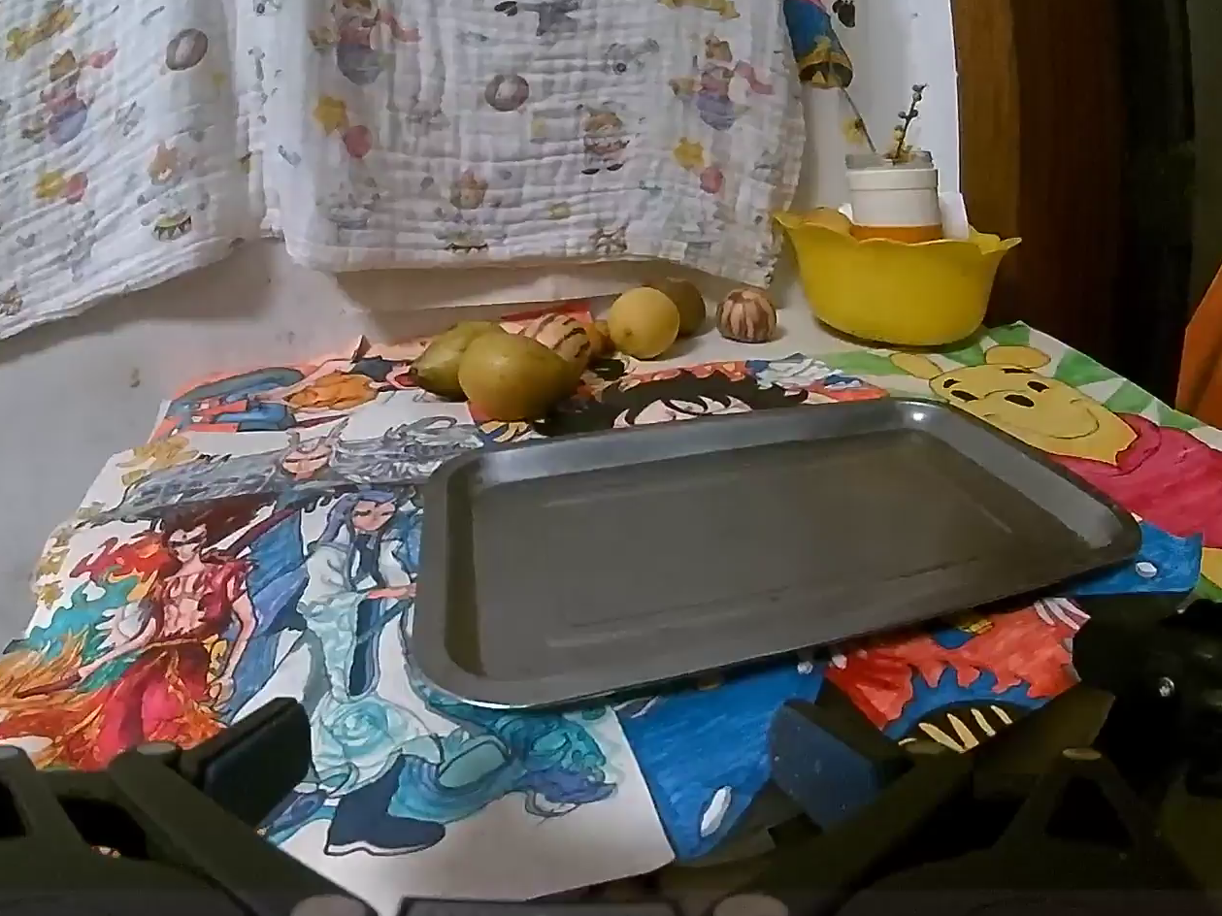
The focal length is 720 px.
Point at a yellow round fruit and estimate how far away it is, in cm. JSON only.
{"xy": [643, 319], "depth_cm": 53.2}
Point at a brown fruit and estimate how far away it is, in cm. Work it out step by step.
Position in the image: (513, 380)
Opposite edges: (458, 377), (576, 377)
Apparent span = 576 - 458 = 118 px
Real span: about 7.5 cm
Distance = focal length * real span / apparent span = 720 * 7.5 / 118 = 45.8 cm
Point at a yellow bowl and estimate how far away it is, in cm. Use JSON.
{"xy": [870, 288], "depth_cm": 51.0}
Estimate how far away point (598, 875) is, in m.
0.167
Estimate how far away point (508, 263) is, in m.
0.574
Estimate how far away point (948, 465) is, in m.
0.340
